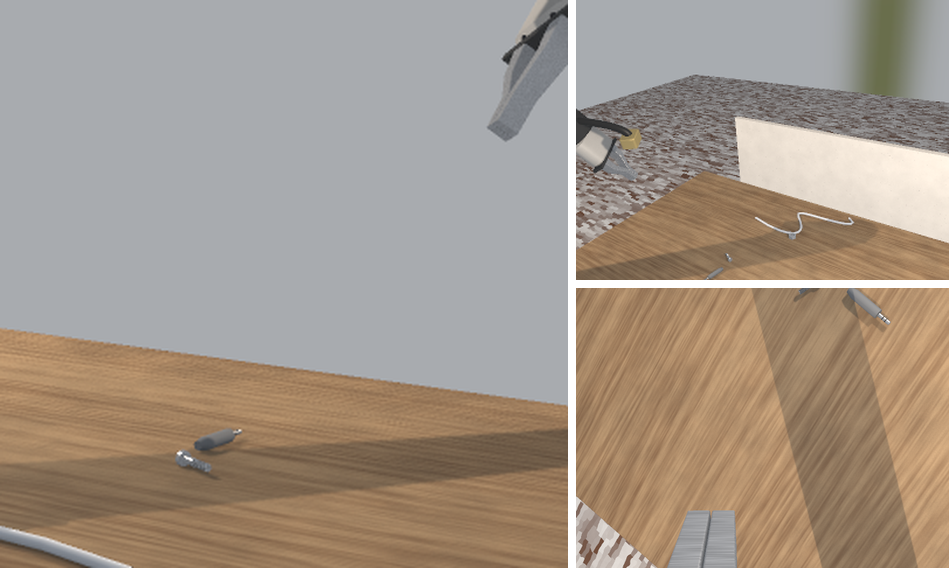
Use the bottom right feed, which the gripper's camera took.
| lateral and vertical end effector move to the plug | Right: 11.7 cm and up: 3.4 cm |
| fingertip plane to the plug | 23.6 cm |
